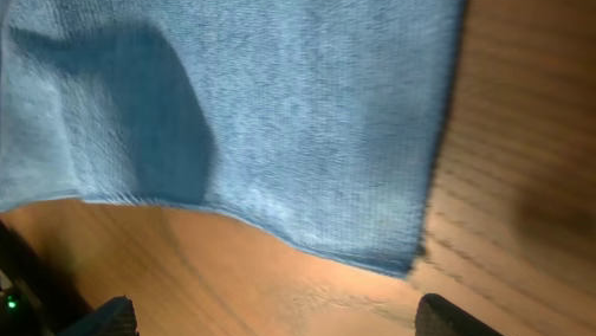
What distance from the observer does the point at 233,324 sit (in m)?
0.20

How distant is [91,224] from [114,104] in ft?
0.43

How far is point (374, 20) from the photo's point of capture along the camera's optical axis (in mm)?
116

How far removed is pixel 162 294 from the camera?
0.23 metres

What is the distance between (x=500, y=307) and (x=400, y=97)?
0.233ft

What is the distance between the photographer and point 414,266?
0.435ft

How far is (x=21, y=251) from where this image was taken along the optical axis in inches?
14.76

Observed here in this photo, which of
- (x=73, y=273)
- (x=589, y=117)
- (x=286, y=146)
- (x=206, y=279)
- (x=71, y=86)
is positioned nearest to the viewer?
(x=589, y=117)

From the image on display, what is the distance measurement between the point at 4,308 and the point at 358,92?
0.38 meters

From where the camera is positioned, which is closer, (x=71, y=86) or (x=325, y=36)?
(x=325, y=36)

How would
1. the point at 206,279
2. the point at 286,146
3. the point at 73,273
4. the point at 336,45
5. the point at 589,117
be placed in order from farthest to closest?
the point at 73,273, the point at 206,279, the point at 286,146, the point at 336,45, the point at 589,117

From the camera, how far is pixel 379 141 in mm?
126

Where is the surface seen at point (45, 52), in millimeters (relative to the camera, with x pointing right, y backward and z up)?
(-122, -178, 56)

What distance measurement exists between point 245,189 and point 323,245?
1.61 inches

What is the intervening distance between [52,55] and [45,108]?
2.7 cm

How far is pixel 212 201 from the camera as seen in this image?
174 mm

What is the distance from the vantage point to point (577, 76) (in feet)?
0.31

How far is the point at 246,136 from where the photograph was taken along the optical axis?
0.16 m

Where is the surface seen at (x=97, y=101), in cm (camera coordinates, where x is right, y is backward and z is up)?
(-9.5, -17.6, 3.2)

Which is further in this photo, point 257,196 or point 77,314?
point 77,314

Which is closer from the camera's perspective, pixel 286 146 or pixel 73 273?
pixel 286 146

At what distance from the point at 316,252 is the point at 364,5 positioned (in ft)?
0.29

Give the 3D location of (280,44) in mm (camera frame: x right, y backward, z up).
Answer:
(-6, -136, 43)
